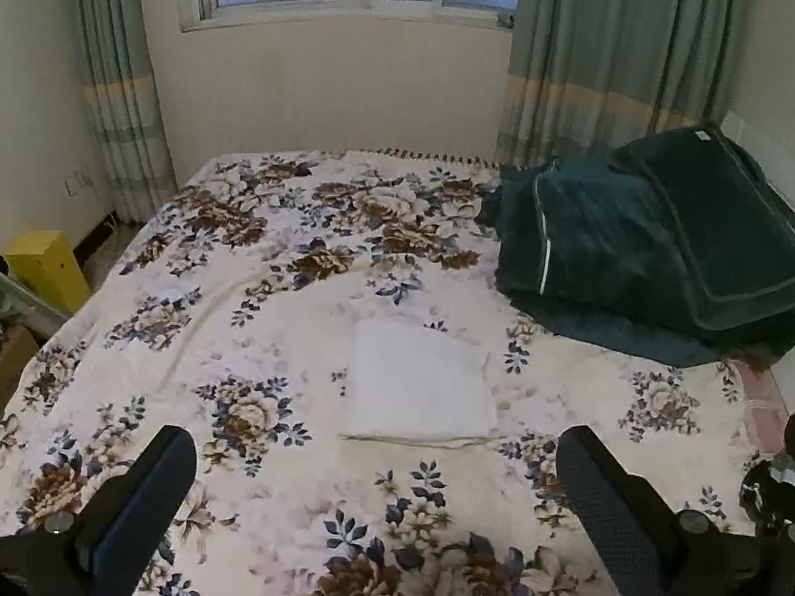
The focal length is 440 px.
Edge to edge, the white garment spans 27.6 cm.
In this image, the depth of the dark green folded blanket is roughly 84.2 cm.
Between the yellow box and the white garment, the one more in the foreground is the white garment.
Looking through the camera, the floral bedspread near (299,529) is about 60.2 cm away.
